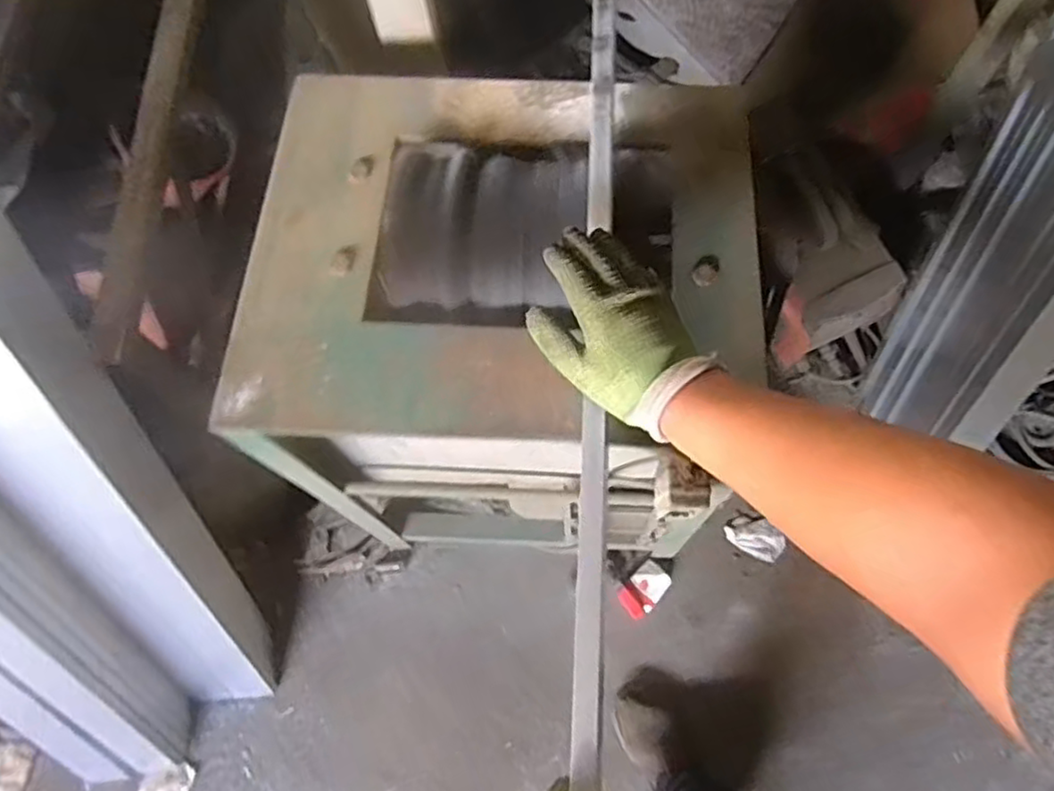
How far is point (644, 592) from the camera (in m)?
1.35
